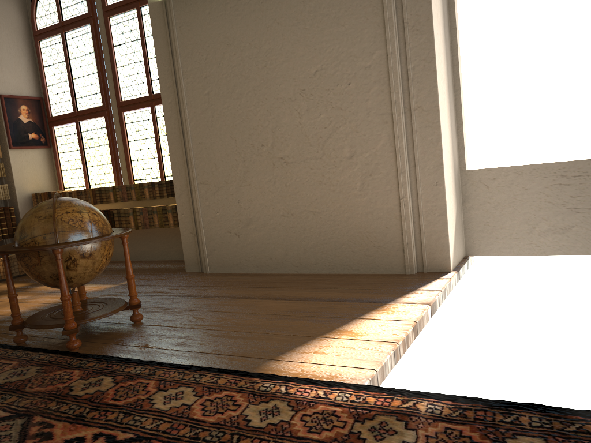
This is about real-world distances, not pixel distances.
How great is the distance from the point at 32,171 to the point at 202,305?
611 centimetres

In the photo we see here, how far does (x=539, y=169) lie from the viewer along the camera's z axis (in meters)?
6.23

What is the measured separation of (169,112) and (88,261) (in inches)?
135

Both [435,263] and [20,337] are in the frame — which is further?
[435,263]

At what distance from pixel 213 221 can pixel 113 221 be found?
246 centimetres

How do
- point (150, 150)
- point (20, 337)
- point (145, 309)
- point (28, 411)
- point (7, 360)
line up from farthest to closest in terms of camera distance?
point (150, 150) → point (145, 309) → point (20, 337) → point (7, 360) → point (28, 411)

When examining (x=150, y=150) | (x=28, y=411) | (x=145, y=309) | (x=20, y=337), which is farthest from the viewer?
(x=150, y=150)

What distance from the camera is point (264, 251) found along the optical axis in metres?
7.10

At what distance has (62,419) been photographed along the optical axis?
322 centimetres

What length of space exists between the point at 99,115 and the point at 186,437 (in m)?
7.94

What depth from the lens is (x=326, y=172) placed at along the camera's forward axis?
21.2 feet

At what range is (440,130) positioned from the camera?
582cm

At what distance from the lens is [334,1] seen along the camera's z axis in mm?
6055

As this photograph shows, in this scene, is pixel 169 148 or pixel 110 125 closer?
pixel 169 148

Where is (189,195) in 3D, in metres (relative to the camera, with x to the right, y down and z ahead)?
(-1.58, -0.55, 7.65)

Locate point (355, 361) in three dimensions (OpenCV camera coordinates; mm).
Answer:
(434, 938, 3682)

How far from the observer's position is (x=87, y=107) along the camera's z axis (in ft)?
31.5

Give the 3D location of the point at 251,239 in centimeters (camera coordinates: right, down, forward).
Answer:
(-62, 10, 717)

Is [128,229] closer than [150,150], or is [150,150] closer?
[128,229]

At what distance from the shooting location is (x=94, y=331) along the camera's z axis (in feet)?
17.1

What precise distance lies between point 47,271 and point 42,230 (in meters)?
0.39

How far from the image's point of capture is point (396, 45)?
584cm

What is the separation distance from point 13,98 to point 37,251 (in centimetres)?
636
